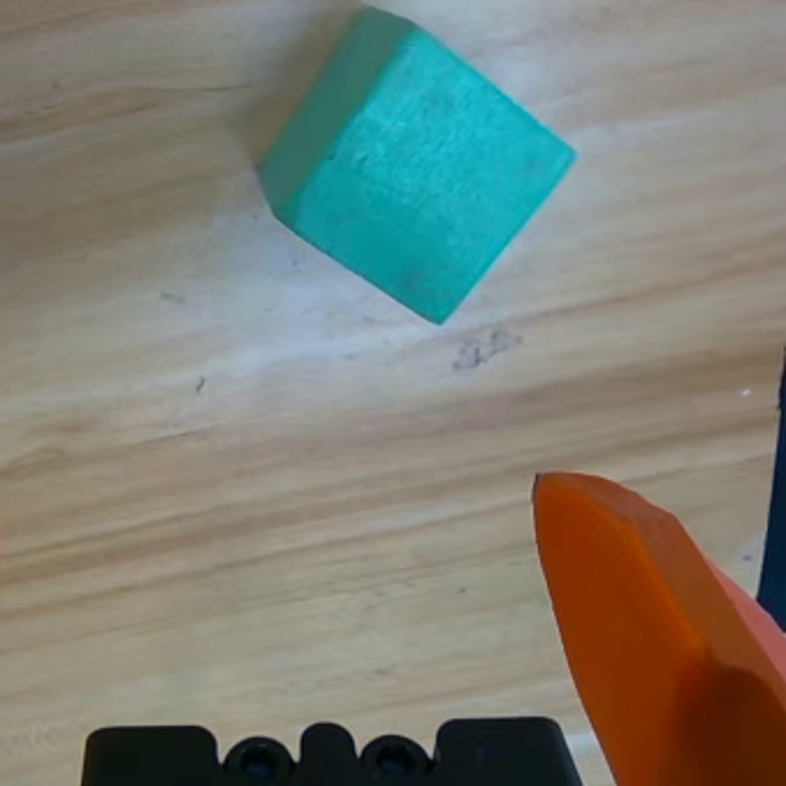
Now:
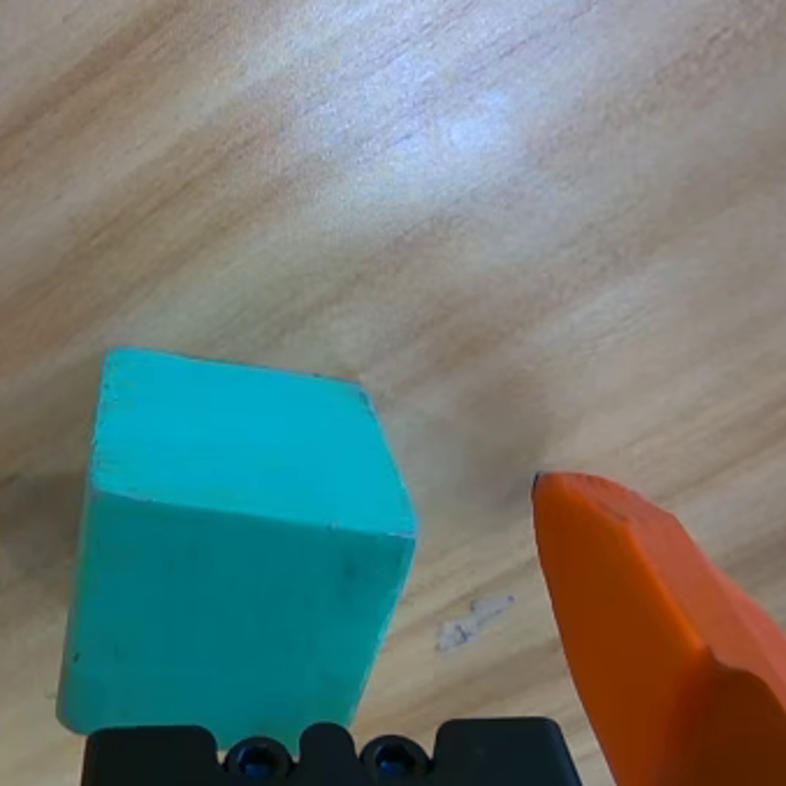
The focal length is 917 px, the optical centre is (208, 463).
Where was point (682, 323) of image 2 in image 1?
[709, 159]
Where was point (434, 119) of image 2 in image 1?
out of view
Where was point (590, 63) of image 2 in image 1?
out of view
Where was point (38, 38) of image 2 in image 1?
out of view
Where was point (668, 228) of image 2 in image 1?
[728, 83]
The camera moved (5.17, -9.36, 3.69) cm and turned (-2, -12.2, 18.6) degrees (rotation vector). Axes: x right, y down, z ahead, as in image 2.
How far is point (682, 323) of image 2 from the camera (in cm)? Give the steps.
Match in image 1: (709, 159)
Lens distortion: small
Without the rotation = (709, 159) rotated by (2, 12.2, -18.6) degrees = (849, -126)
Shift in y = -126 − 323 = -449 px
Pixels from centre = -126 − 463 = -589 px
Depth = (focal length × move down − pixels from centre × move ahead) / shift = (917 × (-9.36) − (-589) × 3.69) / (-449) = (-8583.12 − (-2173.41)) / (-449) = -6409.71 / (-449) = 14.3 cm
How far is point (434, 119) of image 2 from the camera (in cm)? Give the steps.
Match in image 1: out of view, so can't triangulate
Depth by eye ≈ 12.3 cm
